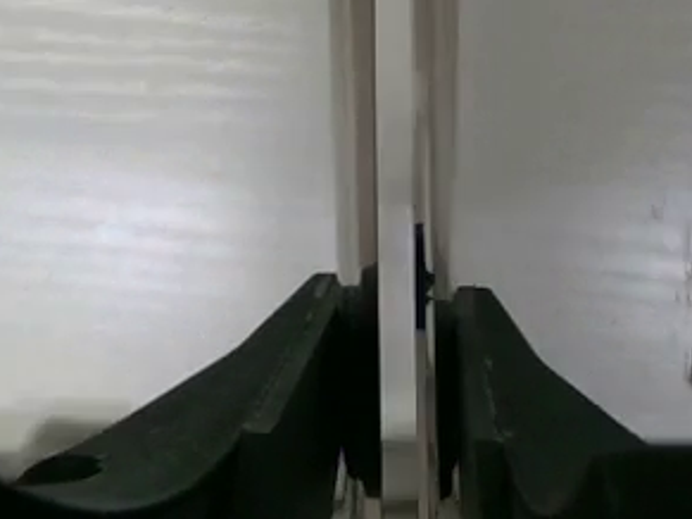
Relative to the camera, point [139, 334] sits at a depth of 7.1 in.
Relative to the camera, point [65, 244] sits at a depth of 6.8 in.
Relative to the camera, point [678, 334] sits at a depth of 6.8 in.
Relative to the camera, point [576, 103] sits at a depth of 6.0 in.
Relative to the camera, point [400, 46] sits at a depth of 5.6 in.
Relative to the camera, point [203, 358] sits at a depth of 7.2 in.
